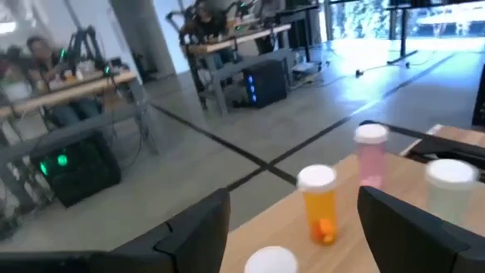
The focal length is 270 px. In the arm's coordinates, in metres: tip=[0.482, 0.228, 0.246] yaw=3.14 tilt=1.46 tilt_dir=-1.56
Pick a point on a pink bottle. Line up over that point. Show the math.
Pink bottle: pixel (270, 270)
Where the gripper would land: (302, 268)
Error right in the picture ~ -0.015 m
Error up in the picture ~ 0.000 m
Picture right, in the arm's axes = (cos(yaw), sin(yaw)) = (cos(3.14), sin(3.14)) = (-1.000, 0.002)
Picture up, in the arm's axes = (-sin(yaw), cos(yaw)) = (-0.002, -1.000)
Move = error right * picture right + error up * picture up = -0.015 * (-1.000, 0.002) + 0.000 * (-0.002, -1.000) = (0.015, 0.000) m
Goal = tip + move = (0.482, 0.228) + (0.015, 0.000) = (0.497, 0.228) m
Distance to move = sqrt(0.015**2 + 0.000**2) = 0.015 m
Lined up to begin with (within 0.02 m)? 0.015 < 0.02, so yes
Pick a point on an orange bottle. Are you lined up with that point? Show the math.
Orange bottle: pixel (317, 204)
Where the gripper would land: (302, 268)
Error right in the picture ~ 0.016 m
Error up in the picture ~ 0.067 m
Picture right, in the arm's axes = (cos(yaw), sin(yaw)) = (cos(3.14), sin(3.14)) = (-1.000, 0.002)
Picture up, in the arm's axes = (-sin(yaw), cos(yaw)) = (-0.002, -1.000)
Move = error right * picture right + error up * picture up = 0.016 * (-1.000, 0.002) + 0.067 * (-0.002, -1.000) = (-0.016, -0.067) m
Goal = tip + move = (0.482, 0.228) + (-0.016, -0.067) = (0.466, 0.161) m
Distance to move = sqrt((-0.016)**2 + (-0.067)**2) = 0.069 m
Lined up (within 0.02 m)? 0.069 >= 0.02, so no
